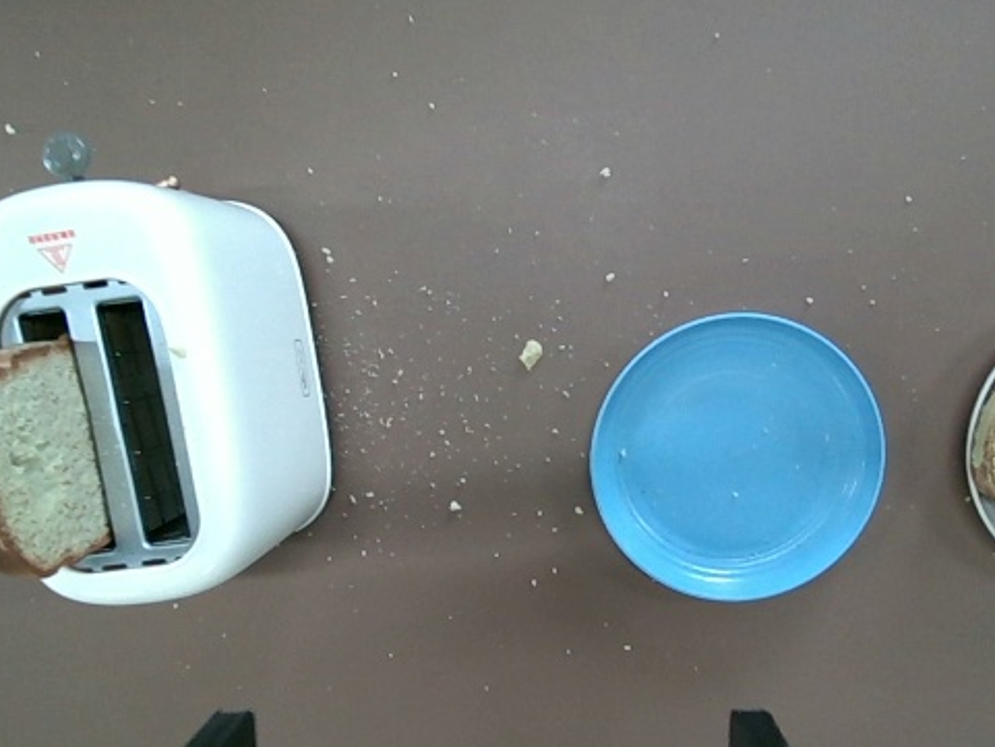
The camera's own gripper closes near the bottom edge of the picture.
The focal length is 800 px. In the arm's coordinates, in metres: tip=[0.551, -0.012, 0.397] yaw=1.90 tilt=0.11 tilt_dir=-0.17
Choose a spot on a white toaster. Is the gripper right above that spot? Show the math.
White toaster: pixel (174, 290)
Where the gripper would land: (561, 409)
Gap right in the image: about -0.186 m
Gap up in the image: about 0.088 m
Image right, in the arm's axes = (cos(yaw), sin(yaw)) = (cos(1.90), sin(1.90)) = (-0.323, 0.946)
Image up, in the arm's axes = (-sin(yaw), cos(yaw)) = (-0.946, -0.323)
Move = gap right * image right + gap up * image up = -0.186 * (-0.323, 0.946) + 0.088 * (-0.946, -0.323) = (-0.023, -0.204) m
Goal = tip + move = (0.551, -0.012) + (-0.023, -0.204) = (0.528, -0.216) m
Distance to move = sqrt((-0.023)^2 + (-0.204)^2) = 0.205 m
Lined up (within 0.02 m)? 0.205 >= 0.02, so no
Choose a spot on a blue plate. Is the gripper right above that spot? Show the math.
Blue plate: pixel (739, 431)
Where the gripper would land: (561, 409)
Gap right in the image: about 0.123 m
Gap up in the image: about -0.015 m
Image right, in the arm's axes = (cos(yaw), sin(yaw)) = (cos(1.90), sin(1.90)) = (-0.323, 0.946)
Image up, in the arm's axes = (-sin(yaw), cos(yaw)) = (-0.946, -0.323)
Move = gap right * image right + gap up * image up = 0.123 * (-0.323, 0.946) + (-0.015) * (-0.946, -0.323) = (-0.026, 0.121) m
Goal = tip + move = (0.551, -0.012) + (-0.026, 0.121) = (0.525, 0.109) m
Distance to move = sqrt((-0.026)^2 + 0.121^2) = 0.124 m
Lined up (within 0.02 m)? 0.124 >= 0.02, so no
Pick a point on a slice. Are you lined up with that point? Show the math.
Slice: pixel (17, 462)
Where the gripper would land: (561, 409)
Gap right in the image: about -0.240 m
Gap up in the image: about 0.012 m, ignoring height (the point only appears below the landing spot because of the viewpoint)
Image right, in the arm's axes = (cos(yaw), sin(yaw)) = (cos(1.90), sin(1.90)) = (-0.323, 0.946)
Image up, in the arm's axes = (-sin(yaw), cos(yaw)) = (-0.946, -0.323)
Move = gap right * image right + gap up * image up = -0.240 * (-0.323, 0.946) + 0.012 * (-0.946, -0.323) = (0.066, -0.231) m
Goal = tip + move = (0.551, -0.012) + (0.066, -0.231) = (0.617, -0.243) m
Distance to move = sqrt(0.066^2 + (-0.231)^2) = 0.240 m
Lined up (within 0.02 m)? 0.240 >= 0.02, so no
